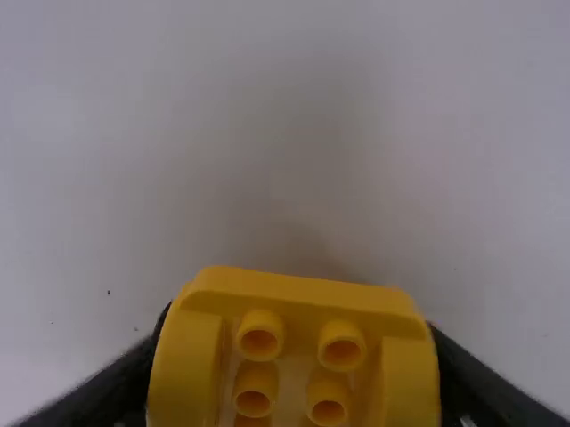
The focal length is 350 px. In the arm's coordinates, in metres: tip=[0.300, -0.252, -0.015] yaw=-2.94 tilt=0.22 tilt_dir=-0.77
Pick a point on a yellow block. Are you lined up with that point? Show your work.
Yellow block: pixel (298, 289)
Going straight down, the gripper lands at: (294, 342)
Offset right in the picture ≈ 0.003 m
Offset up in the picture ≈ 0.023 m
Picture right, in the arm's axes = (cos(yaw), sin(yaw)) = (cos(-2.94), sin(-2.94)) = (-0.980, -0.200)
Picture up, in the arm's axes = (-sin(yaw), cos(yaw)) = (0.200, -0.980)
Move = offset right · picture right + offset up · picture up = 0.003 · (-0.980, -0.200) + 0.023 · (0.200, -0.980) = (0.002, -0.023) m
Target = tip + move = (0.300, -0.252) + (0.002, -0.023) = (0.302, -0.275) m
Distance to move = √(0.002² + (-0.023)²) = 0.023 m
Lined up (within 0.02 m)? 0.023 ≥ 0.02, so no
